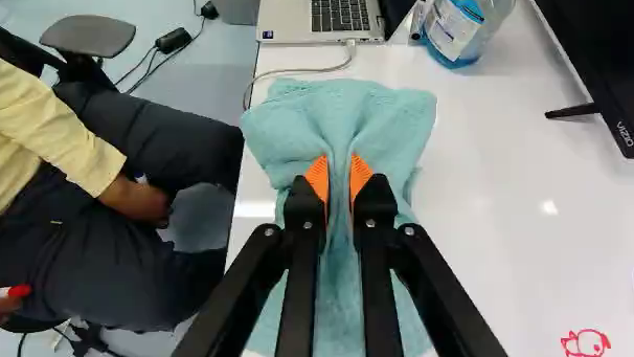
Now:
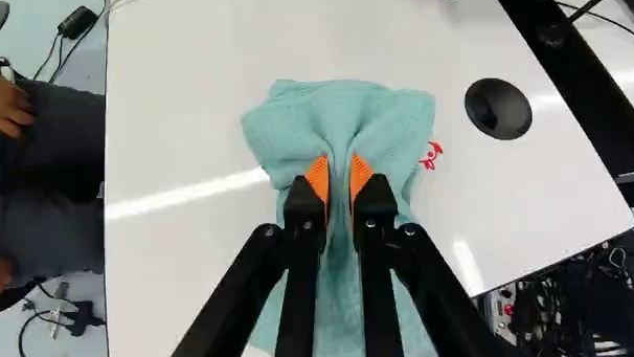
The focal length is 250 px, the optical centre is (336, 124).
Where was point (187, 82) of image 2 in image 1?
hidden
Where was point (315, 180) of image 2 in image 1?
moved
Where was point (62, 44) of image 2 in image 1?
[154, 56]
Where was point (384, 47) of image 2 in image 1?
[539, 189]
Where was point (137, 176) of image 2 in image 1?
hidden
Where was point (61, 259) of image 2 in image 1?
[117, 307]
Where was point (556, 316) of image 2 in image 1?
out of view
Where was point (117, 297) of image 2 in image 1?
out of view
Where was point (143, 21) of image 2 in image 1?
hidden
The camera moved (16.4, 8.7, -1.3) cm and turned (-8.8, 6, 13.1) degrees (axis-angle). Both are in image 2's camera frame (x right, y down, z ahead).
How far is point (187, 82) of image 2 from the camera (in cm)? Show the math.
Same point in image 1: hidden, so can't triangulate
Depth by eye ≈ 33.6 cm
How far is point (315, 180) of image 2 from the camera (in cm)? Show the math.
Same point in image 1: it moved, so can't triangulate
Depth by eye ≈ 14.7 cm
